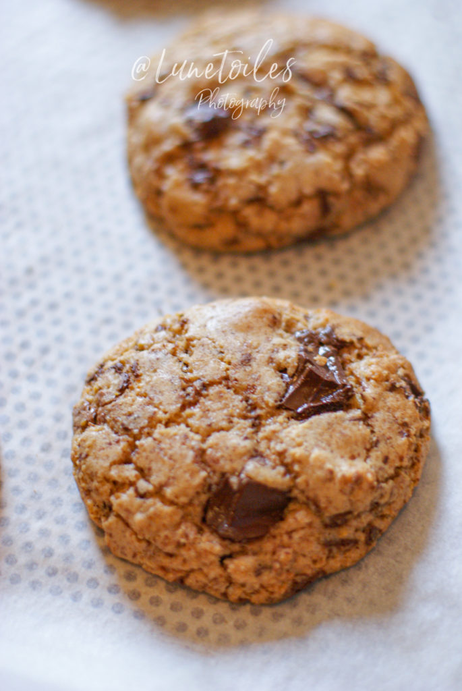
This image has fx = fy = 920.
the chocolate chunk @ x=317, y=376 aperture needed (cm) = 1.5
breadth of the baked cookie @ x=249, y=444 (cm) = 7.9
